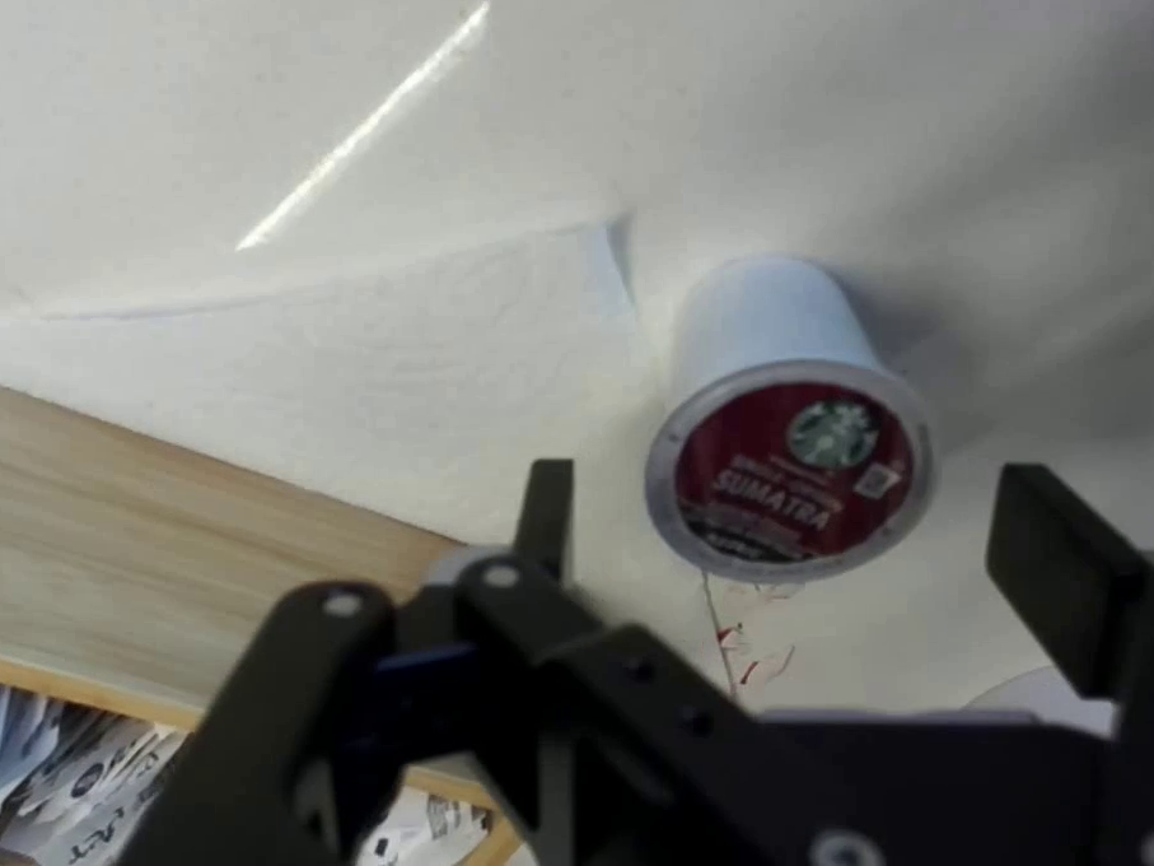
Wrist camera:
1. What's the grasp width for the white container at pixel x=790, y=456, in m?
Around 0.044 meters.
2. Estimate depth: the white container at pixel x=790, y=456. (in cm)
Around 15.1 centimeters.
